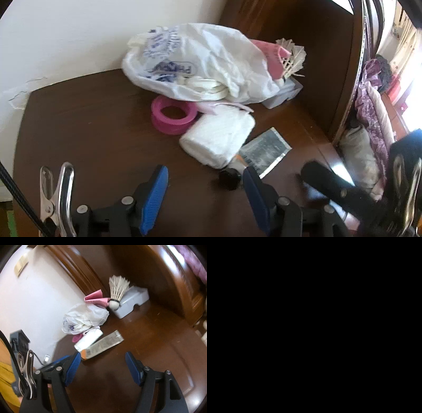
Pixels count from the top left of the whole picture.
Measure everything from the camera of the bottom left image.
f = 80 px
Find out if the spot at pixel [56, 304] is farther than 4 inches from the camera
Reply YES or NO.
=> YES.
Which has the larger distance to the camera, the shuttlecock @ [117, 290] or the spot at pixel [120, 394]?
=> The shuttlecock @ [117, 290].
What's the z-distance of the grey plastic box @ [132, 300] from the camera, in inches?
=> 7.4 inches.
